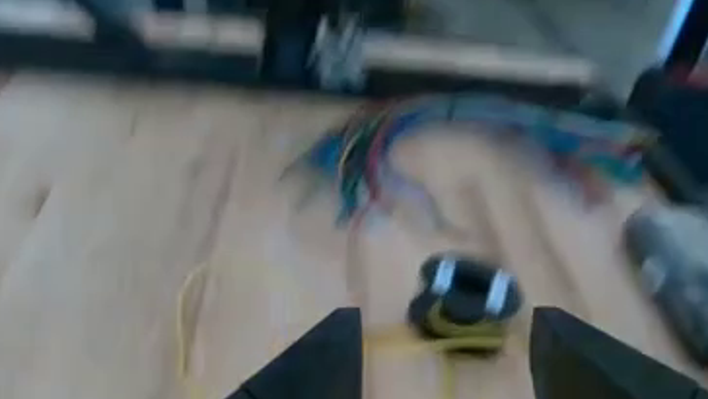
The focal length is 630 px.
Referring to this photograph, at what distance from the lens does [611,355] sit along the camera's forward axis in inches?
3.23

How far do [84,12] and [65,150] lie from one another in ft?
0.512

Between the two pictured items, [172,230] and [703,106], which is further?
[703,106]

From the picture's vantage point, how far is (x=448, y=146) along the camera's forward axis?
0.599 meters

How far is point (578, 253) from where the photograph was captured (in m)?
0.485

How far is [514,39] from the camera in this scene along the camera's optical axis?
2.926m

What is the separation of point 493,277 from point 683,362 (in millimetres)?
142

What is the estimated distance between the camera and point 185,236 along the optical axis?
450 mm

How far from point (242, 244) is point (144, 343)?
106mm

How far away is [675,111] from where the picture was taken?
191.2 cm

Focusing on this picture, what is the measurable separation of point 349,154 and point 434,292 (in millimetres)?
195

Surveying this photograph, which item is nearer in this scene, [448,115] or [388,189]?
[388,189]

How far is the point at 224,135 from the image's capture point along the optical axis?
56.7 centimetres

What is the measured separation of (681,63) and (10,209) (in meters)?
2.117

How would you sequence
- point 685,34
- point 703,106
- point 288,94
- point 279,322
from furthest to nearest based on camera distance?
point 685,34, point 703,106, point 288,94, point 279,322

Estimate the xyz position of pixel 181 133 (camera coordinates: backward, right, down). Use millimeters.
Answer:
(-562, -148, -57)

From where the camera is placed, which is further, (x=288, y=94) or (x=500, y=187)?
(x=288, y=94)

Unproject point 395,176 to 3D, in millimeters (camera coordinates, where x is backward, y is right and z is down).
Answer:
(-538, 36, -19)

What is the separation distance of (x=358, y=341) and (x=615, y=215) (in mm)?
497

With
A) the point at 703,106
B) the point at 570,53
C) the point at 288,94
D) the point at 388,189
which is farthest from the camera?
the point at 570,53

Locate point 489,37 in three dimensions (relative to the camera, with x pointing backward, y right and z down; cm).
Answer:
(-290.1, 62.2, -73.7)

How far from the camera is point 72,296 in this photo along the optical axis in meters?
0.391

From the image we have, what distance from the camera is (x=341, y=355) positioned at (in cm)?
8.4
